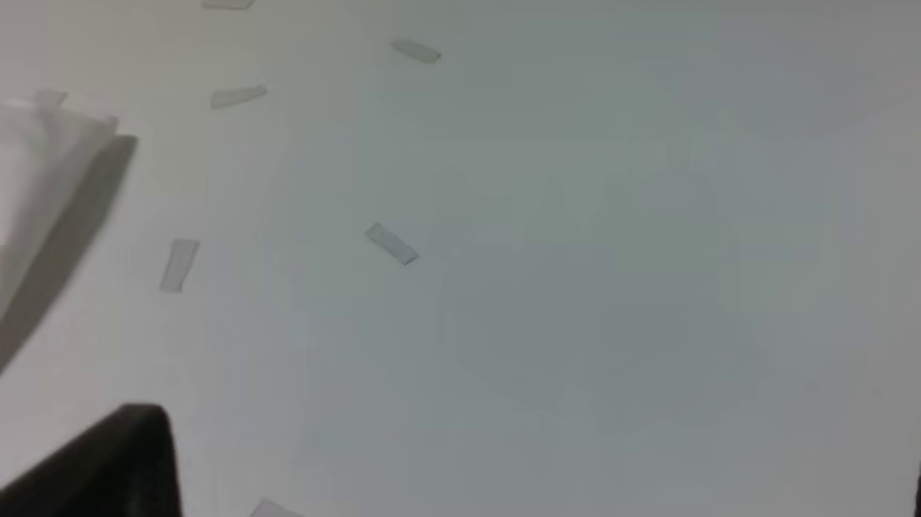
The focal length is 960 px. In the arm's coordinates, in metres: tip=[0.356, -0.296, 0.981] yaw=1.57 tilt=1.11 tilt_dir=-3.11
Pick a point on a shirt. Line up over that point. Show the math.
Shirt: pixel (34, 180)
Going straight down, the gripper lands: below the image
Error right in the image ≈ -0.252 m
Error up in the image ≈ 0.280 m
Image right, in the arm's axes = (cos(yaw), sin(yaw)) = (cos(1.57), sin(1.57)) = (0.001, 1.000)
Image up, in the arm's axes = (-sin(yaw), cos(yaw)) = (-1.000, 0.001)
Move = error right × image right + error up × image up = -0.252 × (0.001, 1.000) + 0.280 × (-1.000, 0.001) = (-0.280, -0.252) m
Goal = tip + move = (0.356, -0.296) + (-0.280, -0.252) = (0.076, -0.548) m
Distance to move = √((-0.280)² + (-0.252)²) = 0.377 m
Lined up to begin with (within 0.02 m)? 0.377 ≥ 0.02, so no
